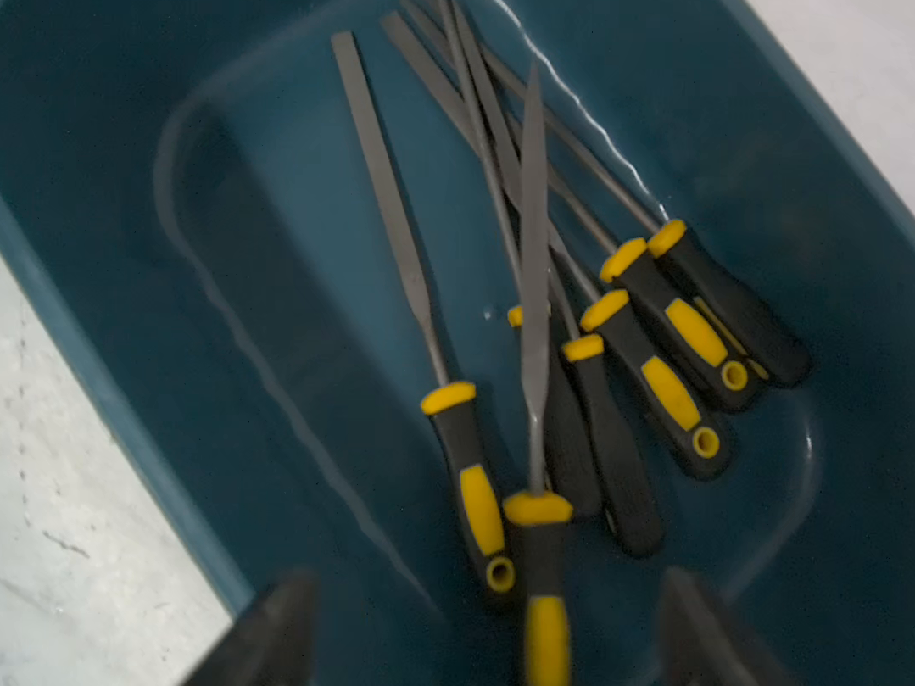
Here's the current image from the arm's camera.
the storage box near column 67, row 61 left/right of gripper - left
wrist frame vert delta from the gripper's centerline to the storage box near column 67, row 61 - up by 2.8 inches
